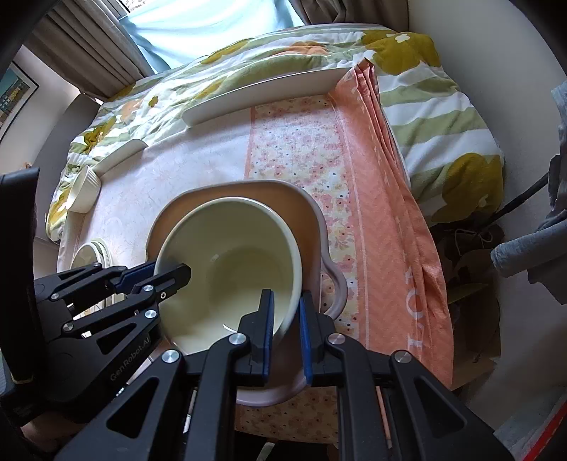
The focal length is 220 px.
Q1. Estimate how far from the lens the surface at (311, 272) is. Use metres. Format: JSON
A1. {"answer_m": 0.124}

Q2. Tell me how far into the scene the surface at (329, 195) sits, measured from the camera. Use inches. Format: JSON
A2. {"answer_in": 7.6}

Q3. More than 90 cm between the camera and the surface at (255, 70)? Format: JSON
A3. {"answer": false}

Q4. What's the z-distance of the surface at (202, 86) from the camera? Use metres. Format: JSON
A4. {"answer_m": 0.673}

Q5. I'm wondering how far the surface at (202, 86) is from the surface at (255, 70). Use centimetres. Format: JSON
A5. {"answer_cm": 34.8}

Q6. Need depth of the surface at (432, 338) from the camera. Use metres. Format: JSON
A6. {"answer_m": 0.116}

